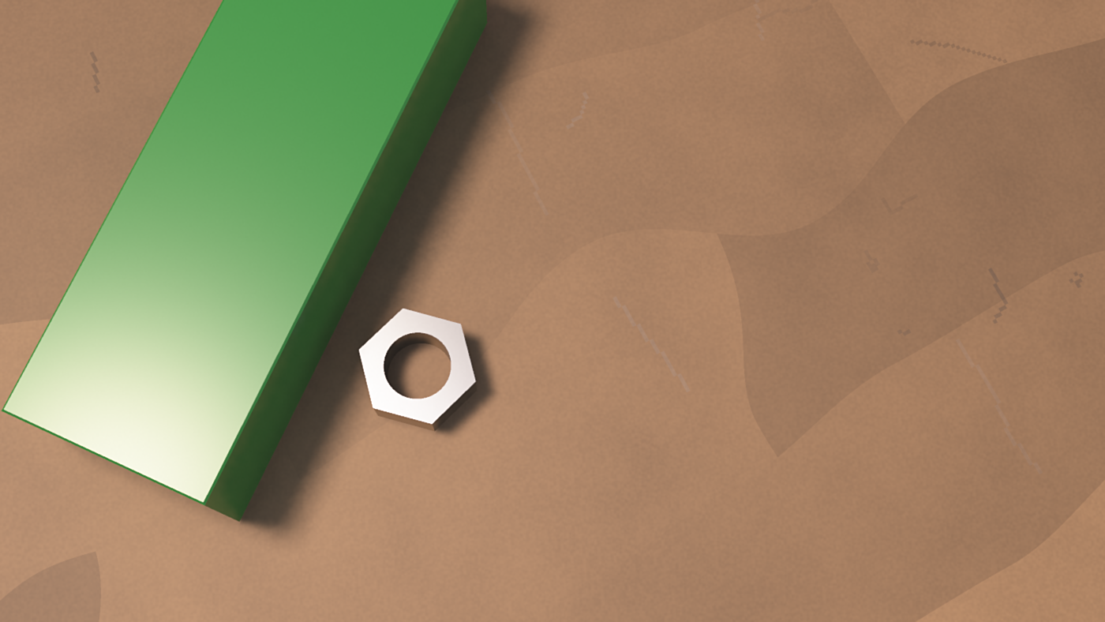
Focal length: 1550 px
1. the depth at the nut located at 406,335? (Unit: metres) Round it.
0.29 m.
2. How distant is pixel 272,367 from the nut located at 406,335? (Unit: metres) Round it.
0.03 m.
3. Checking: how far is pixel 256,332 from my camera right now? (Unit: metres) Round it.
0.26 m.
